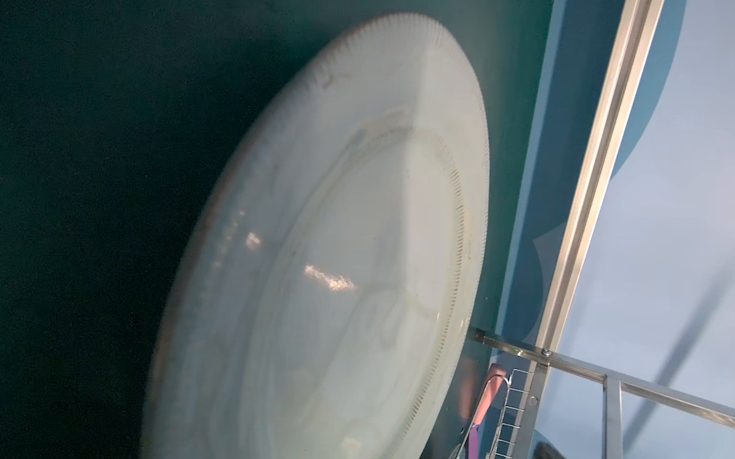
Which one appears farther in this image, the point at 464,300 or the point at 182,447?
the point at 464,300

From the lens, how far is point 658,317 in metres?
0.396

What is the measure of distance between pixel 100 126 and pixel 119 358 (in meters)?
0.045

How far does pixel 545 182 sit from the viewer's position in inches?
16.38

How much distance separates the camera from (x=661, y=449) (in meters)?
0.443

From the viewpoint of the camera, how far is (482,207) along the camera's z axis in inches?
8.44

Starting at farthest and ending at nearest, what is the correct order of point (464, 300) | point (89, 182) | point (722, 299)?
point (722, 299), point (464, 300), point (89, 182)

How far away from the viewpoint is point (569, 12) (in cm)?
35.5

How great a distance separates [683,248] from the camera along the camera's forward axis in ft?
1.197

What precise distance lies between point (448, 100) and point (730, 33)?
1.164 feet

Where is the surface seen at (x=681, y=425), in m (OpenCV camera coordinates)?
(0.461, 0.265, 0.417)

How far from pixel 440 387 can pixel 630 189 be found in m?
0.339

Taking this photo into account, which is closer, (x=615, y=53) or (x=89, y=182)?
(x=89, y=182)

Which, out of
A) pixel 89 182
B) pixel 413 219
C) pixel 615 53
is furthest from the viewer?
pixel 615 53

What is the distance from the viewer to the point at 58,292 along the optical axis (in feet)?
0.199

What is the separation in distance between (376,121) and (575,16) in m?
0.362

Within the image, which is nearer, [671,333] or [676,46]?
[676,46]

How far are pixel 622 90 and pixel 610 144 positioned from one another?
0.046m

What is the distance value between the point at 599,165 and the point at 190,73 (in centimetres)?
40.3

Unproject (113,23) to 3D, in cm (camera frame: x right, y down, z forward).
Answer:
(-4.7, -3.5, 6.6)

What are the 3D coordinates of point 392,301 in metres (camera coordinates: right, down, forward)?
(0.012, 0.033, 0.147)

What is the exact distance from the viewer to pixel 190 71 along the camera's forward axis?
7.8cm

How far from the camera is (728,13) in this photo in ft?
1.015
